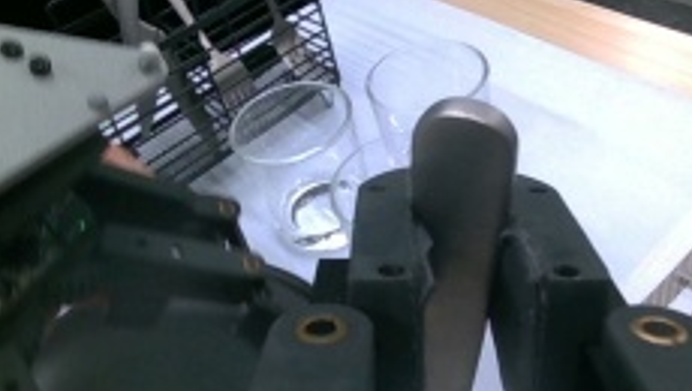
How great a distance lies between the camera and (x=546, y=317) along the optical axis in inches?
2.99

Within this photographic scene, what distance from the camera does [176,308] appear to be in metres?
0.202

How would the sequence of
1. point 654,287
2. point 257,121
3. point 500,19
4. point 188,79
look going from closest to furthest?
point 654,287
point 257,121
point 188,79
point 500,19

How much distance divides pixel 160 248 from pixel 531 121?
1.072ft

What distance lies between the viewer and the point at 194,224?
211 mm

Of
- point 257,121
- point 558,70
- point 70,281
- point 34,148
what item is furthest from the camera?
point 558,70

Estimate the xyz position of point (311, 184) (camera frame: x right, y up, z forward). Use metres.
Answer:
(-0.022, 0.007, 0.449)

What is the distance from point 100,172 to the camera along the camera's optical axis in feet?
0.653

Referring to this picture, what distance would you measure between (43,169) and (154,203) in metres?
0.049

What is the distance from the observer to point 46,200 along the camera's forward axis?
0.548 feet

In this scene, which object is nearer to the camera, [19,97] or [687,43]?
[19,97]

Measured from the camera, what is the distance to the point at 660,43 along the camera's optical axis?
1.700 ft

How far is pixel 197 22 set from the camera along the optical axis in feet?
1.328

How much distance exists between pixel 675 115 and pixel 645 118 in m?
0.020

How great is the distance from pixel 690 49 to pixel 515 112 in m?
0.168

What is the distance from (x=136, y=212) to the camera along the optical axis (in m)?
0.205

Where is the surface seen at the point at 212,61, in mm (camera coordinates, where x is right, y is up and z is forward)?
(-88, 89, 442)

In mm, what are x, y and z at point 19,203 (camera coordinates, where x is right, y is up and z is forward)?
(-77, -2, 161)

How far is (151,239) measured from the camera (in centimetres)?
20.2

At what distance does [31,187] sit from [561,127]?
1.199 feet

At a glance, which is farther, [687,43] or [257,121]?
[687,43]

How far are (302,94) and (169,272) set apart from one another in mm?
232

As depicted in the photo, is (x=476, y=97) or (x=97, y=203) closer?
(x=97, y=203)
